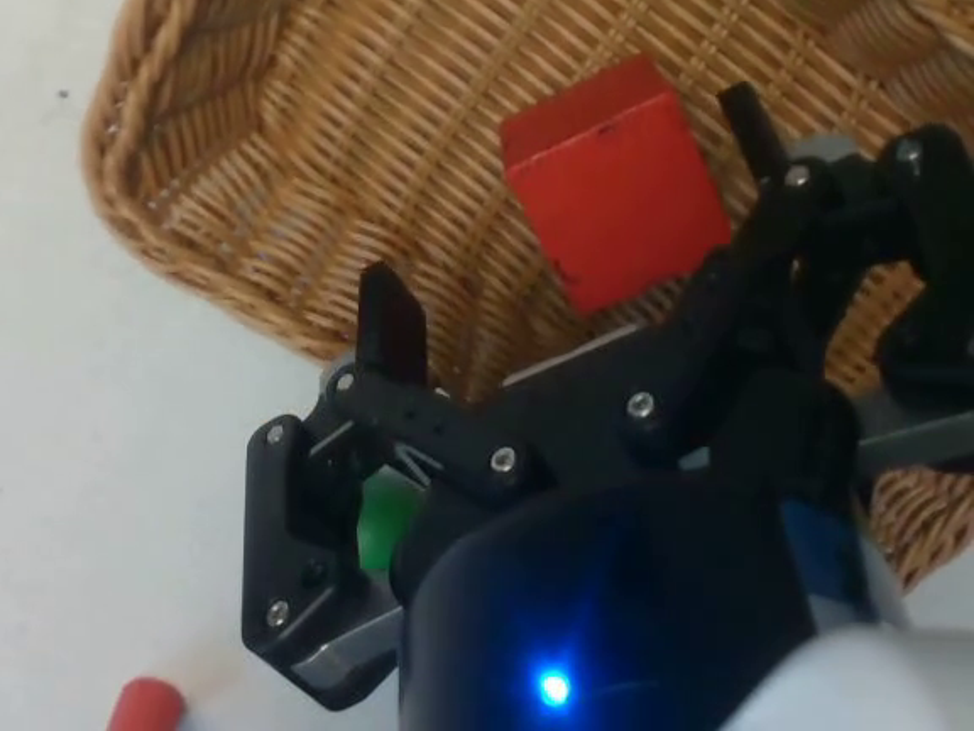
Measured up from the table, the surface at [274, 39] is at 0.017 meters.
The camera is 0.336 meters above the table.
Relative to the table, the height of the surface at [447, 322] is 0.034 meters.
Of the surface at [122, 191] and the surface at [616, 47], the surface at [616, 47] is lower.
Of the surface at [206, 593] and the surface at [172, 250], the surface at [172, 250] is higher.
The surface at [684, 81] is 0.015 meters above the table.
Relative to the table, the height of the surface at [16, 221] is 0.000 meters.
